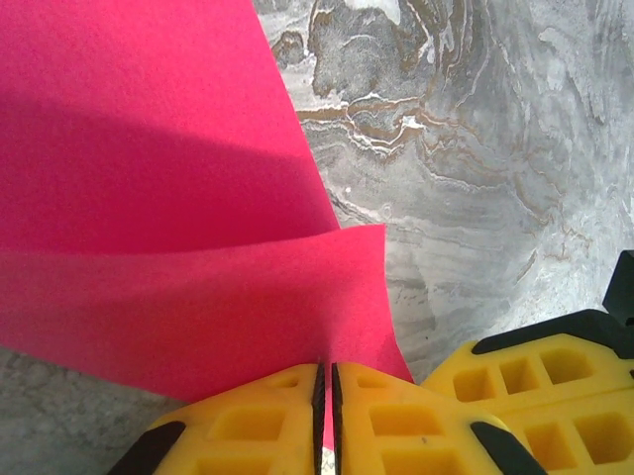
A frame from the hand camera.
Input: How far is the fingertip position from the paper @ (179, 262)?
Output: 4.9 cm
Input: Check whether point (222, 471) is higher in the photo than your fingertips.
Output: no
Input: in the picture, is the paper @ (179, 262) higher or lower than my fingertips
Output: higher
